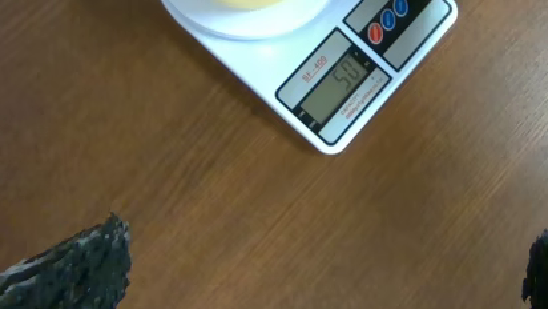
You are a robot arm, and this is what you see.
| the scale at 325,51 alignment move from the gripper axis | left by 7 millimeters and down by 33 millimeters |
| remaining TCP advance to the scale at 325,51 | 224 millimeters |
